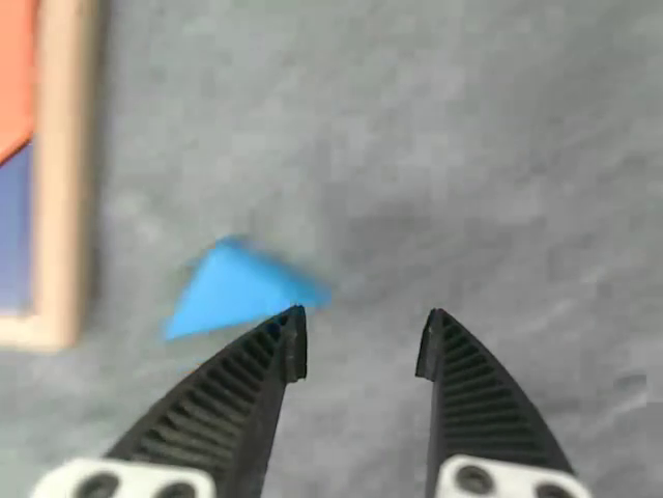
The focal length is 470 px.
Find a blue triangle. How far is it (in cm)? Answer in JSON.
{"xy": [238, 291], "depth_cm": 13.8}
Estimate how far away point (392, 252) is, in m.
0.141
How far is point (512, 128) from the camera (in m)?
0.136
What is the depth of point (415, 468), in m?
0.153
